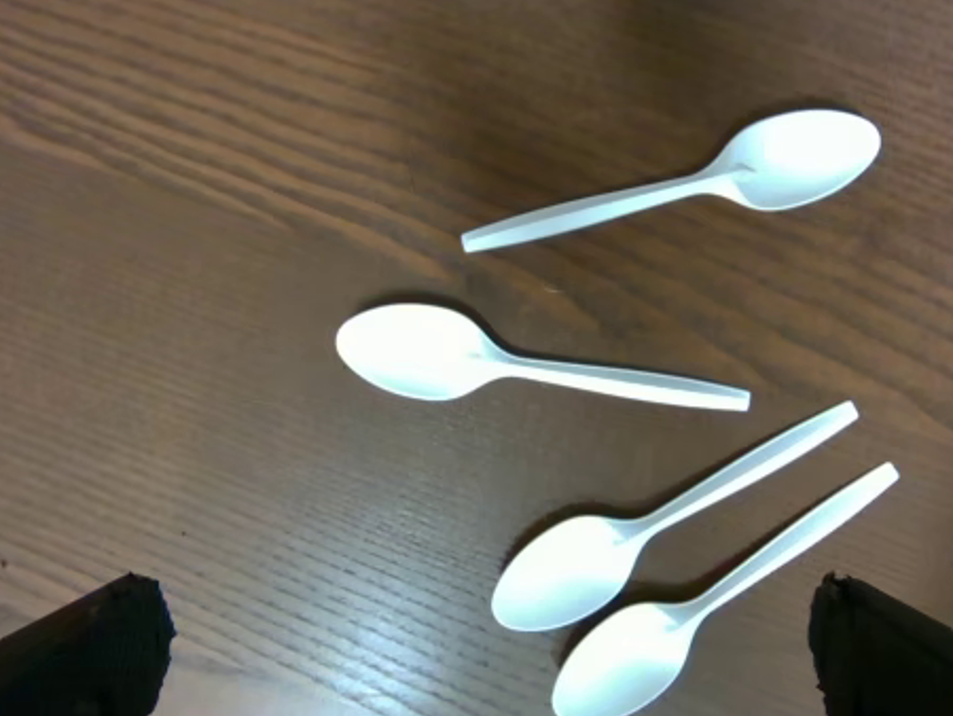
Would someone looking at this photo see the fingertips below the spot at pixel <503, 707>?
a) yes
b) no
b

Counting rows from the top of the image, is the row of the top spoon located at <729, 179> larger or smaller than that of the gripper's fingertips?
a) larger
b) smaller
b

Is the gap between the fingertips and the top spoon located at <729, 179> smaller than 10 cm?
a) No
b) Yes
a

